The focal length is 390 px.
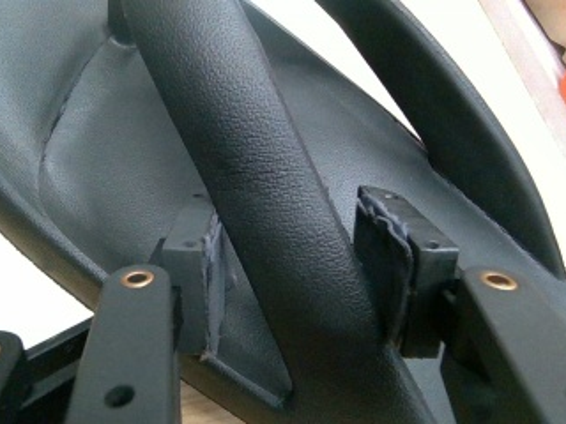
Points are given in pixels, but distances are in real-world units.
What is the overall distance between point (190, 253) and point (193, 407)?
0.171 feet

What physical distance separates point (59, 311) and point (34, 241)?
22 millimetres

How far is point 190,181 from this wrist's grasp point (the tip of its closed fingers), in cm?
3.2

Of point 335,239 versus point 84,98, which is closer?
point 335,239

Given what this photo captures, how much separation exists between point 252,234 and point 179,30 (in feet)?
0.13

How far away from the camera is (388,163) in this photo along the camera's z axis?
0.16 metres

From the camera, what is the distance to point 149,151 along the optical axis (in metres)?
0.12

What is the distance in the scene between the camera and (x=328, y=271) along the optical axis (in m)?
0.07

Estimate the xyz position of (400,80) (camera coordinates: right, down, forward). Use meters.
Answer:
(0.047, -0.053, 0.158)

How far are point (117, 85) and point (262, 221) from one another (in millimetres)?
84

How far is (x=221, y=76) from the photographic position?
2.71 inches

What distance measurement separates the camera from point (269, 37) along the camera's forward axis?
16.3cm

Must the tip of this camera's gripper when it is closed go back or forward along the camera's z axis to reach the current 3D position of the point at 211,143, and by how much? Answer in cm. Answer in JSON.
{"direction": "back", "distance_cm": 4.1}

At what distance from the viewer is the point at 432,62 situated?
147 mm

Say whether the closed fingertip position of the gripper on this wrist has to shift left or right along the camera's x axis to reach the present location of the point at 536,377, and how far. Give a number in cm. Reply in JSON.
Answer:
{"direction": "right", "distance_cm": 3.1}

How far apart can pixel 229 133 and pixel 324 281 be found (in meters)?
0.03

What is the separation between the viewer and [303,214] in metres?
0.07

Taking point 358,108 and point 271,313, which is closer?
point 271,313

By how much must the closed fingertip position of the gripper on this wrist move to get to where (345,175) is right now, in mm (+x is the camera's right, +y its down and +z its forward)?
(23, -16, 37)

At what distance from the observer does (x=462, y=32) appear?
0.679ft

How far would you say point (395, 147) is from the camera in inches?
6.38

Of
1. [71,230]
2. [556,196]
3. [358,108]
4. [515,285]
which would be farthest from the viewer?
[556,196]

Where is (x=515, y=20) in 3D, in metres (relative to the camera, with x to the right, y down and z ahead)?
(0.119, -0.099, 0.206)

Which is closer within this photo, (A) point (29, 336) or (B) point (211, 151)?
(B) point (211, 151)

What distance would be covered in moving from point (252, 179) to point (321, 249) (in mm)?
19

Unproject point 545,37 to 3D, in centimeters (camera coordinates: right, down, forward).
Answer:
(13.4, -8.9, 20.7)

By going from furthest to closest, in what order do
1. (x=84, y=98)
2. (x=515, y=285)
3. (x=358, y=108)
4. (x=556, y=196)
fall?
(x=556, y=196)
(x=358, y=108)
(x=84, y=98)
(x=515, y=285)
